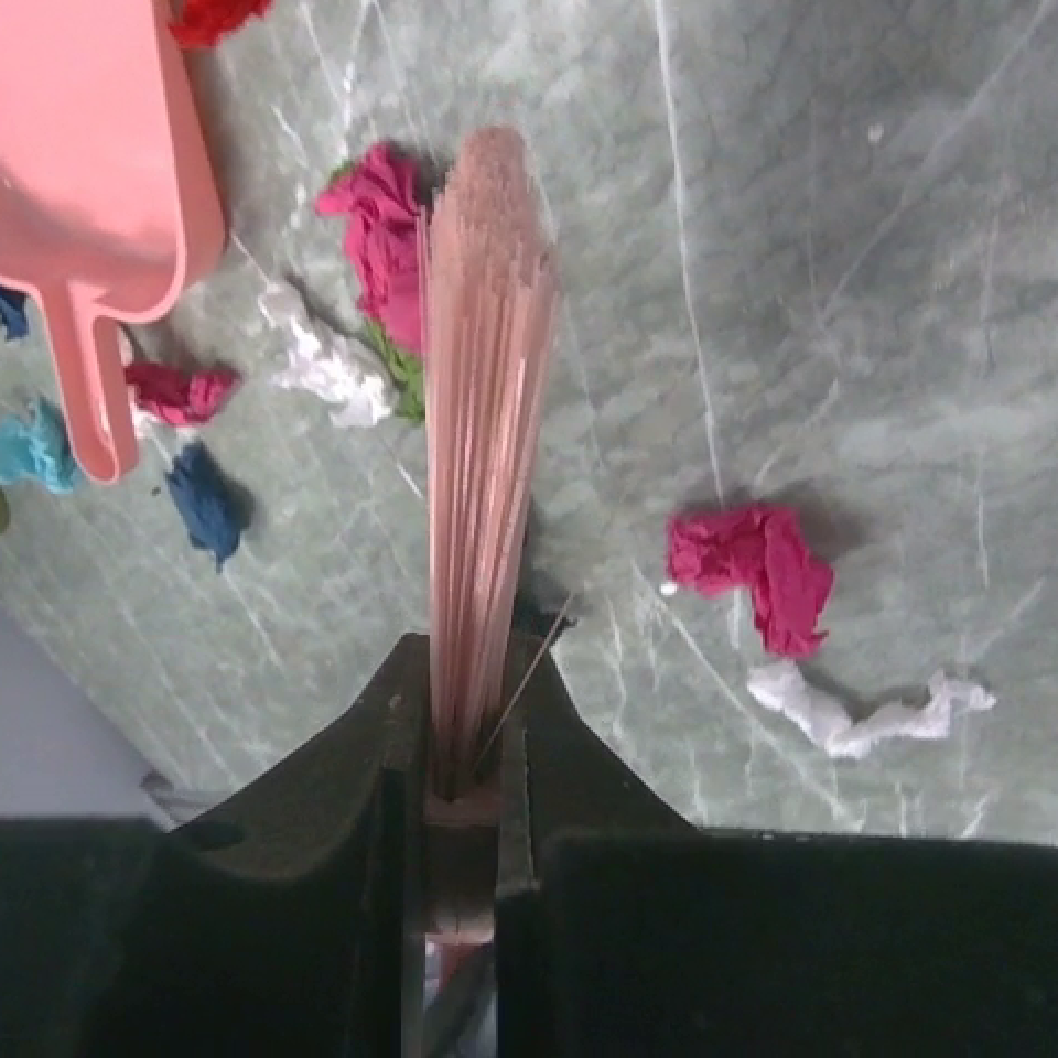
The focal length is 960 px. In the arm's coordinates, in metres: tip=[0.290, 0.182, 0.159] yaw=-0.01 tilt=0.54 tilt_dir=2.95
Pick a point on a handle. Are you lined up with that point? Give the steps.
Handle: pixel (84, 331)
Spot straight below the gripper: (791, 244)
Error right in the picture ≈ -0.255 m
Error up in the picture ≈ -0.089 m
Picture right, in the arm's axes = (cos(yaw), sin(yaw)) = (cos(-0.01), sin(-0.01)) = (1.000, -0.010)
Picture up, in the arm's axes = (-sin(yaw), cos(yaw)) = (0.010, 1.000)
Move = error right * picture right + error up * picture up = -0.255 * (1.000, -0.010) + (-0.089) * (0.010, 1.000) = (-0.256, -0.086) m
Target = tip + move = (0.290, 0.182) + (-0.256, -0.086) = (0.034, 0.096) m
Distance to move = sqrt((-0.256)^2 + (-0.086)^2) = 0.270 m
Lined up (within 0.02 m)? 0.270 >= 0.02, so no
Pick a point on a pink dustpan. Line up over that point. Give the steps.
Pink dustpan: pixel (38, 82)
Spot straight below the gripper: (791, 244)
Error right in the picture ≈ -0.273 m
Error up in the picture ≈ -0.006 m (measured in the arm's xy plane; from this camera angle, the point appears above the landing spot)
Picture right, in the arm's axes = (cos(yaw), sin(yaw)) = (cos(-0.01), sin(-0.01)) = (1.000, -0.010)
Picture up, in the arm's axes = (-sin(yaw), cos(yaw)) = (0.010, 1.000)
Move = error right * picture right + error up * picture up = -0.273 * (1.000, -0.010) + (-0.006) * (0.010, 1.000) = (-0.273, -0.003) m
Target = tip + move = (0.290, 0.182) + (-0.273, -0.003) = (0.017, 0.179) m
Distance to move = sqrt((-0.273)^2 + (-0.003)^2) = 0.273 m
Already lined up (within 0.02 m)? 0.273 >= 0.02, so no
